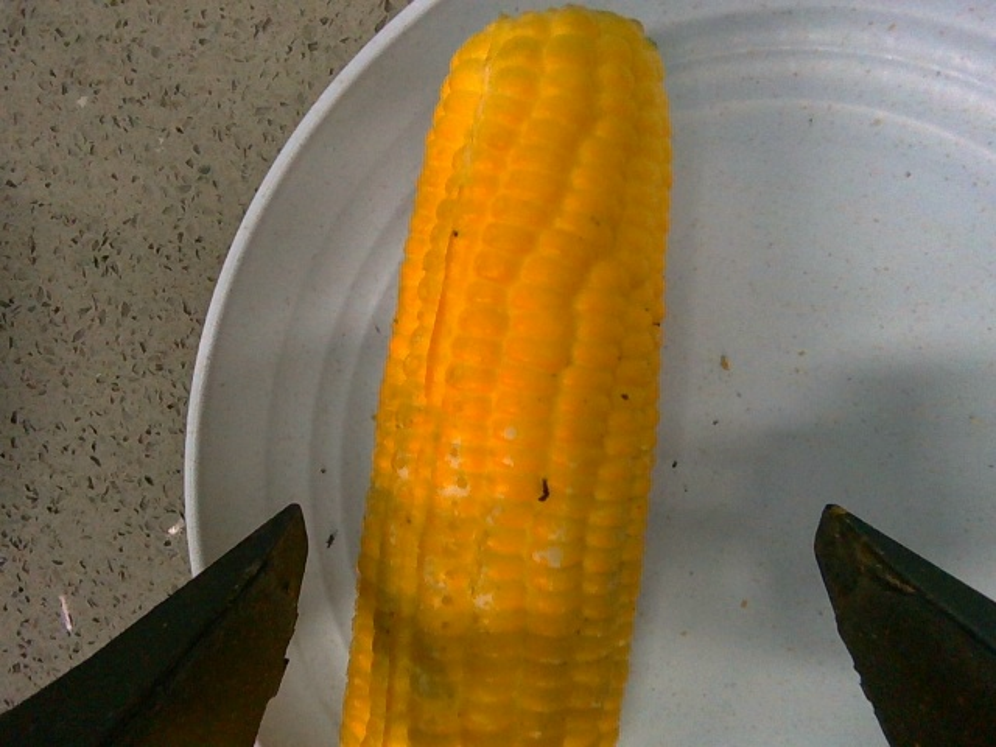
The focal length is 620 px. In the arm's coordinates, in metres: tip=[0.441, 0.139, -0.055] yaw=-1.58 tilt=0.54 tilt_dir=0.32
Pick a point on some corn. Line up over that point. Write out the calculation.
Corn: pixel (506, 520)
Going straight down, the gripper lands at: (547, 520)
Gap right in the image ≈ -0.004 m
Gap up in the image ≈ 0.003 m
Image right, in the arm's axes = (cos(yaw), sin(yaw)) = (cos(-1.58), sin(-1.58)) = (-0.009, -1.000)
Image up, in the arm's axes = (-sin(yaw), cos(yaw)) = (1.000, -0.009)
Move = gap right × image right + gap up × image up = -0.004 × (-0.009, -1.000) + 0.003 × (1.000, -0.009) = (0.003, 0.004) m
New position = tip + move = (0.441, 0.139) + (0.003, 0.004) = (0.444, 0.143) m
Length of the move = √(0.003² + 0.004²) = 0.005 m
Lined up already (within 0.02 m)? 0.005 < 0.02, so yes
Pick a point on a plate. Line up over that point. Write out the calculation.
Plate: pixel (828, 377)
Going straight down, the gripper lands at: (547, 520)
Gap right in the image ≈ 0.053 m
Gap up in the image ≈ 0.023 m
Image right, in the arm's axes = (cos(yaw), sin(yaw)) = (cos(-1.58), sin(-1.58)) = (-0.009, -1.000)
Image up, in the arm's axes = (-sin(yaw), cos(yaw)) = (1.000, -0.009)
Move = gap right × image right + gap up × image up = 0.053 × (-0.009, -1.000) + 0.023 × (1.000, -0.009) = (0.023, -0.053) m
New position = tip + move = (0.441, 0.139) + (0.023, -0.053) = (0.464, 0.086) m
Length of the move = √(0.023² + (-0.053)²) = 0.058 m
Lined up already (within 0.02 m)? 0.058 ≥ 0.02, so no
